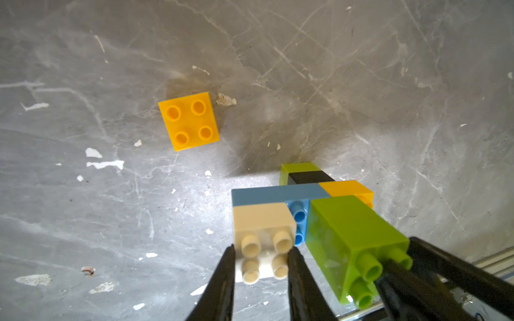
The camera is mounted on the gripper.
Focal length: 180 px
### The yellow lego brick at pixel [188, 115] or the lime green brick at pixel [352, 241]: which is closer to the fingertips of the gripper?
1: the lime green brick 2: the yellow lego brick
1

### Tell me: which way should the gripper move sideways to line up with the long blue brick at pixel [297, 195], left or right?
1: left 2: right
2

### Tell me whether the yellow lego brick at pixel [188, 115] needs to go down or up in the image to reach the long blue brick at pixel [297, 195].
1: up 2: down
2

